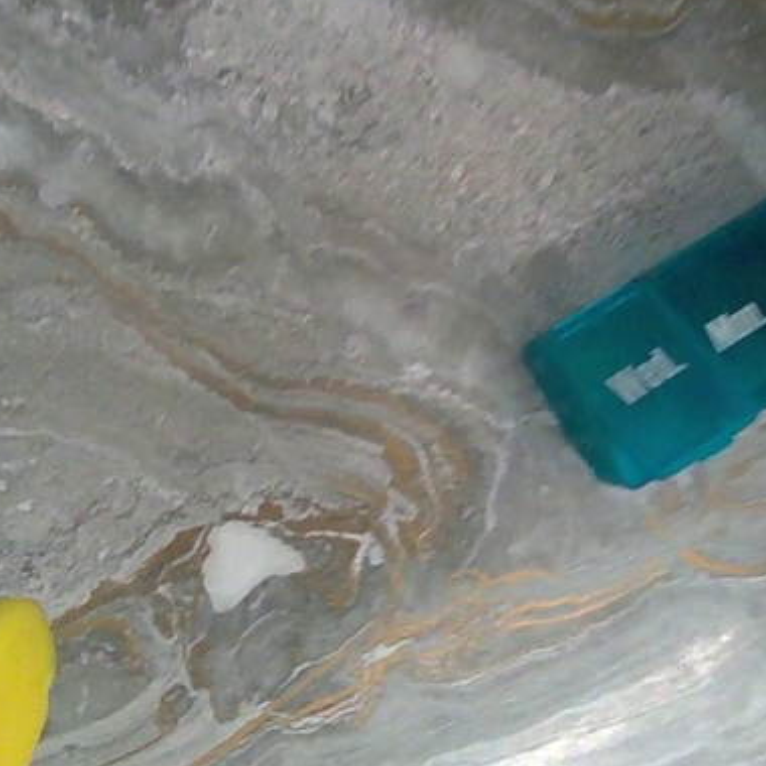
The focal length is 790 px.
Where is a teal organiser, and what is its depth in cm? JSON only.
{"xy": [654, 375], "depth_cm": 17.7}
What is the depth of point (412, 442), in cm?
18.4
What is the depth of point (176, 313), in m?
0.18
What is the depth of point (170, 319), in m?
0.18
